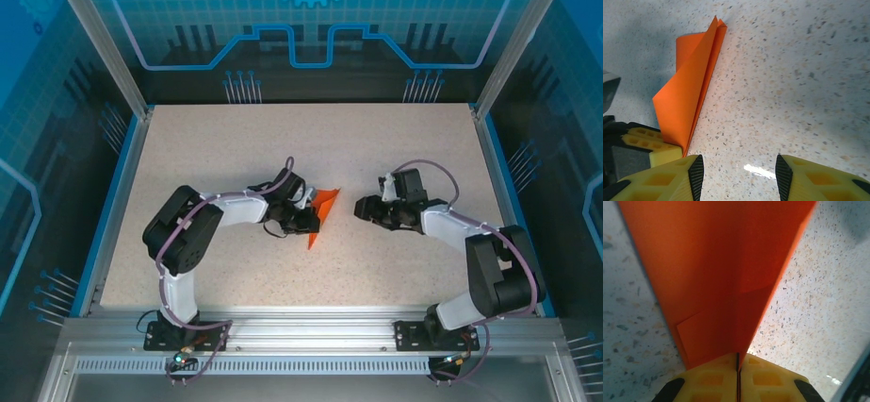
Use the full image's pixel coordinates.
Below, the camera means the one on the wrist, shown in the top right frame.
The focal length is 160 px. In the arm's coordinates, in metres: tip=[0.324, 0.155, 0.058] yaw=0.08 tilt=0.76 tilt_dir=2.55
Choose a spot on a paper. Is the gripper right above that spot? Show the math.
Paper: pixel (692, 88)
Going straight down, the gripper lands at: (776, 143)
Error right in the image ≈ -0.077 m
Error up in the image ≈ 0.048 m
Image right, in the arm's axes = (cos(yaw), sin(yaw)) = (cos(0.08), sin(0.08)) = (0.997, 0.080)
Image up, in the arm's axes = (-sin(yaw), cos(yaw)) = (-0.080, 0.997)
Move = error right × image right + error up × image up = -0.077 × (0.997, 0.080) + 0.048 × (-0.080, 0.997) = (-0.081, 0.042) m
Target = tip + move = (0.324, 0.155) + (-0.081, 0.042) = (0.243, 0.197) m
Length of the move = √((-0.081)² + 0.042²) = 0.091 m
Lined up (within 0.02 m)? 0.091 ≥ 0.02, so no
